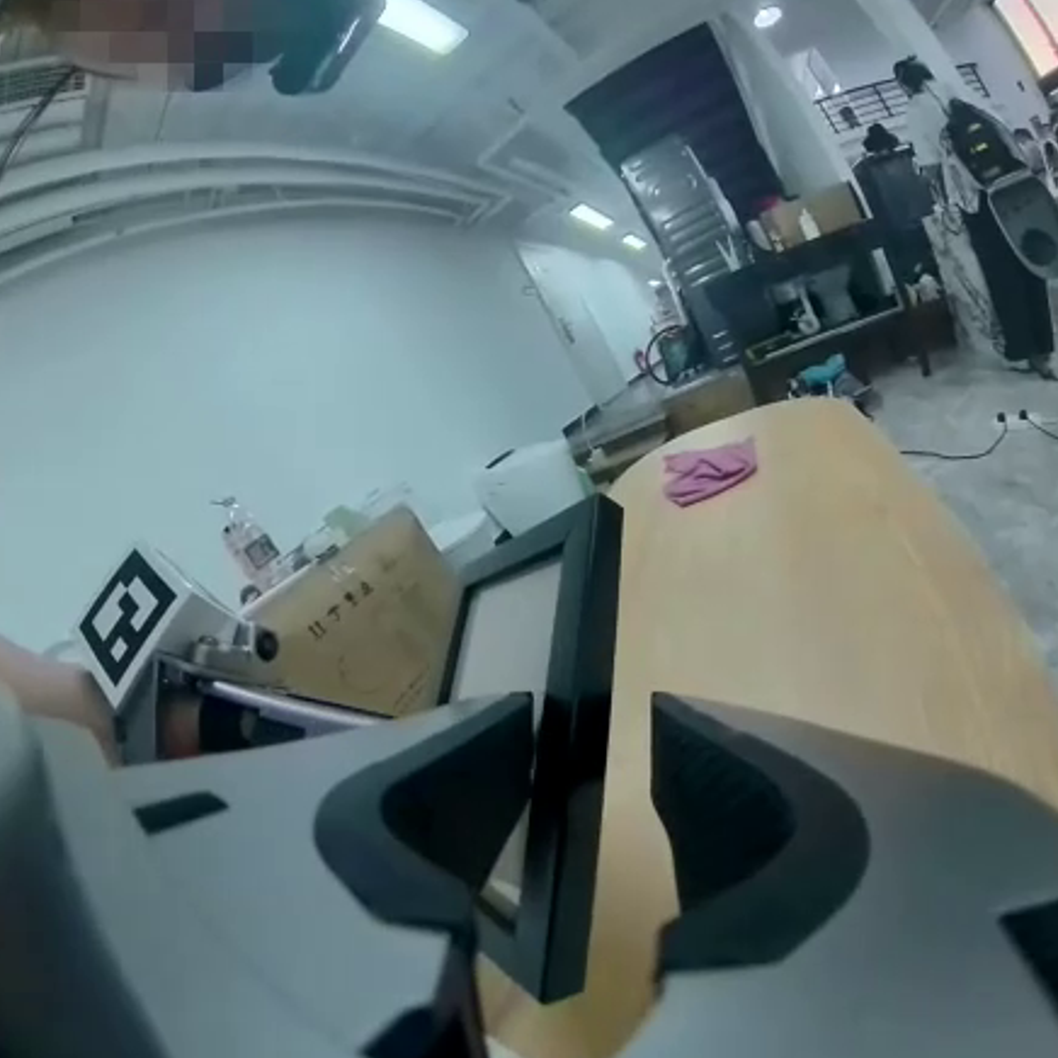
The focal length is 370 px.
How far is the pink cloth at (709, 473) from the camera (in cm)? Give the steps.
Physical size ~ 14.7 cm
Endpoints: (665, 483), (755, 463)
Size in the image = sqrt((755 - 665)**2 + (483 - 463)**2) = 92 px
Depth = focal length * physical size / size in the image = 370 * 14.7 / 92 = 59.1 cm
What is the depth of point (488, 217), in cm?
277.8
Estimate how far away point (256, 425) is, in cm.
125.5
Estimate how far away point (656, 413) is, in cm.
260.8
